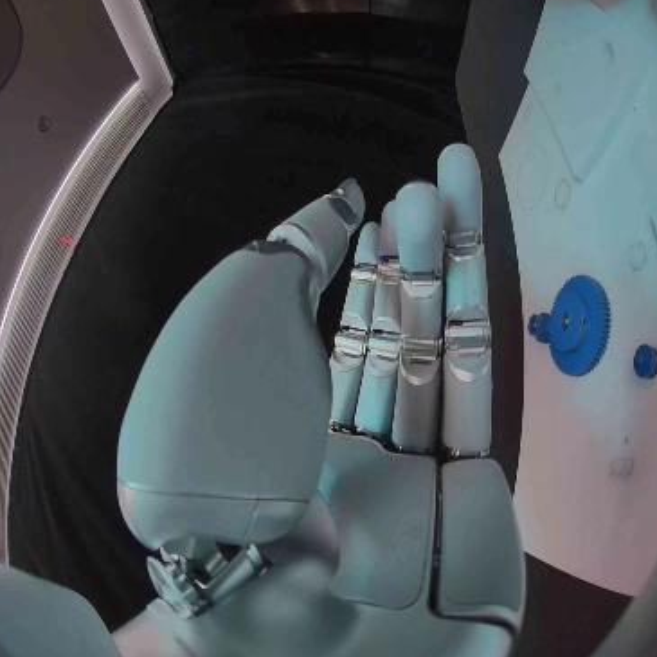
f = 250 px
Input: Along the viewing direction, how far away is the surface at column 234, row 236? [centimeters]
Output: 73.1 cm
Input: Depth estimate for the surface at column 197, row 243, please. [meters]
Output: 0.743 m
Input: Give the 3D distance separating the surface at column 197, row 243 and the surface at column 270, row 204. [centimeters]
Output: 28.1 cm
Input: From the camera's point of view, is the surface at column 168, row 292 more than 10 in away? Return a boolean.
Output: true
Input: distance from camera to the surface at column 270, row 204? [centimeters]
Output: 74.1 cm
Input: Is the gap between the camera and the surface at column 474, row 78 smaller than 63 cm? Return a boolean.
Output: true
